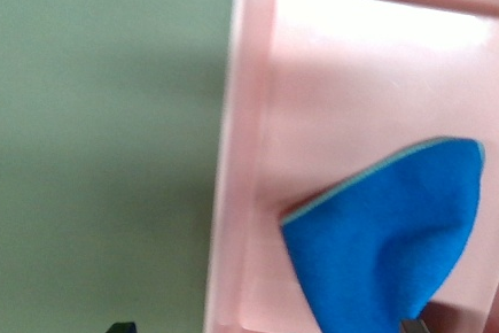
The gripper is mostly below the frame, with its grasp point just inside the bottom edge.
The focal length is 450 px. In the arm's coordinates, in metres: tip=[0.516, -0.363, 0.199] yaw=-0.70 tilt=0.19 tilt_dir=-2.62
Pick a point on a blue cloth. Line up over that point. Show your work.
Blue cloth: at (374, 246)
Where the gripper would land: (299, 165)
Offset right in the image ≈ 0.060 m
Offset up in the image ≈ -0.062 m
Image right, in the arm's axes = (cos(yaw), sin(yaw)) = (cos(-0.70), sin(-0.70)) = (0.765, -0.644)
Image up, in the arm's axes = (-sin(yaw), cos(yaw)) = (0.644, 0.765)
Move = offset right × image right + offset up × image up = 0.060 × (0.765, -0.644) + (-0.062) × (0.644, 0.765) = (0.006, -0.086) m
New position = tip + move = (0.516, -0.363) + (0.006, -0.086) = (0.522, -0.449) m
Length of the move = √(0.006² + (-0.086)²) = 0.086 m
Already lined up (within 0.02 m)? 0.086 ≥ 0.02, so no
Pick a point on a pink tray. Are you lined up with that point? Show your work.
Pink tray: at (367, 56)
Where the gripper would land: (299, 165)
Offset right in the image ≈ 0.051 m
Offset up in the image ≈ 0.085 m
Image right, in the arm's axes = (cos(yaw), sin(yaw)) = (cos(-0.70), sin(-0.70)) = (0.765, -0.644)
Image up, in the arm's axes = (-sin(yaw), cos(yaw)) = (0.644, 0.765)
Move = offset right × image right + offset up × image up = 0.051 × (0.765, -0.644) + 0.085 × (0.644, 0.765) = (0.094, 0.032) m
New position = tip + move = (0.516, -0.363) + (0.094, 0.032) = (0.610, -0.331) m
Length of the move = √(0.094² + 0.032²) = 0.099 m
Lined up (within 0.02 m)? 0.099 ≥ 0.02, so no
